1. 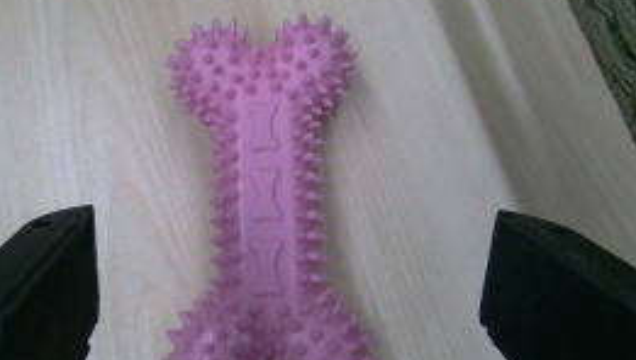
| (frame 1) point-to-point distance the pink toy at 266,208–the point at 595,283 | 0.088 metres. |
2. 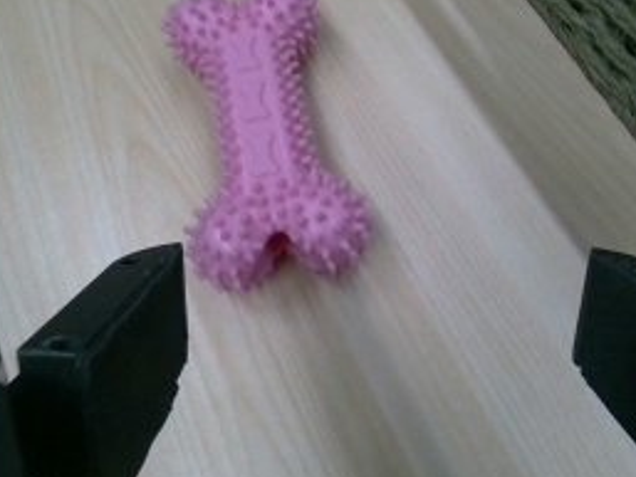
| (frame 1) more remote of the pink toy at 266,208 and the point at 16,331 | The pink toy at 266,208. |
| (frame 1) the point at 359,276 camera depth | 0.173 metres. |
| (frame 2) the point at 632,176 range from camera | 0.187 metres. |
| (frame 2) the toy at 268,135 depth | 0.174 metres. |
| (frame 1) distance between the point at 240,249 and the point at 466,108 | 0.095 metres. |
